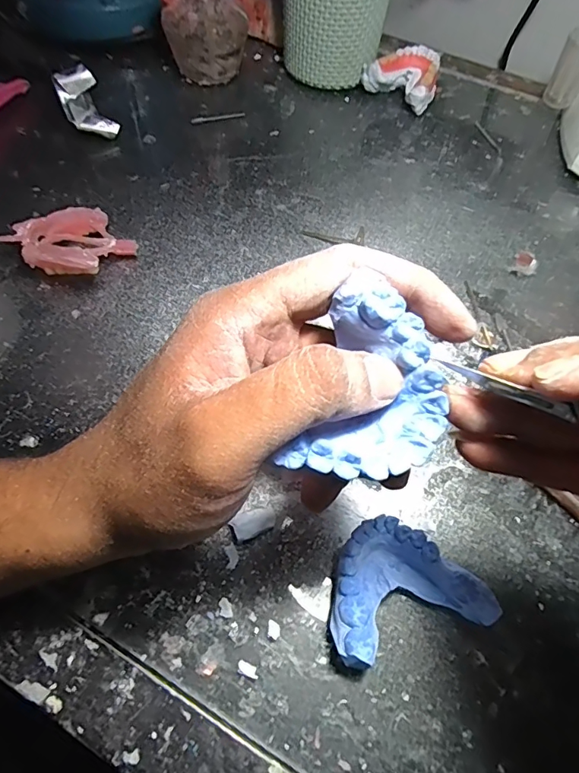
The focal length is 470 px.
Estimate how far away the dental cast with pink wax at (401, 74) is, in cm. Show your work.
Edge pixels: (365, 66), (433, 99)
Physical size: about 7.0 cm
Size in the image = sqrt((433 - 365)^2 + (99 - 66)^2) = 76 px
Distance from the camera = focal length * physical size / size in the image = 470 * 7.0 / 76 = 43.3 cm
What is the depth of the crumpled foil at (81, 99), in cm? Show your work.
Edge pixels: (72, 68), (111, 140)
Physical size: about 6.6 cm
Size in the image = sqrt((111 - 72)^2 + (140 - 68)^2) = 82 px
Distance from the camera = focal length * physical size / size in the image = 470 * 6.6 / 82 = 37.8 cm
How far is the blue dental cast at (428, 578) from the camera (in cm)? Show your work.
Edge pixels: (332, 647), (491, 591)
Physical size: about 7.6 cm
Size in the image = sqrt((491 - 332)^2 + (647 - 591)^2) = 169 px
Distance from the camera = focal length * physical size / size in the image = 470 * 7.6 / 169 = 21.1 cm
